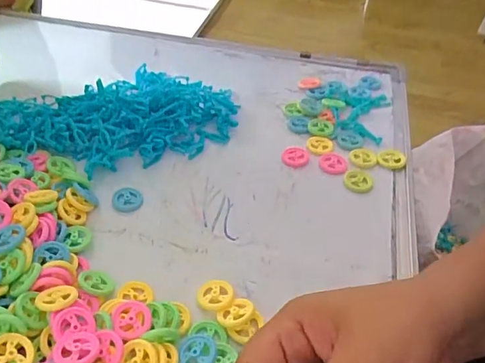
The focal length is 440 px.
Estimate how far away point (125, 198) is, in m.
0.434
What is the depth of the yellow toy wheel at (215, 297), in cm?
35.7
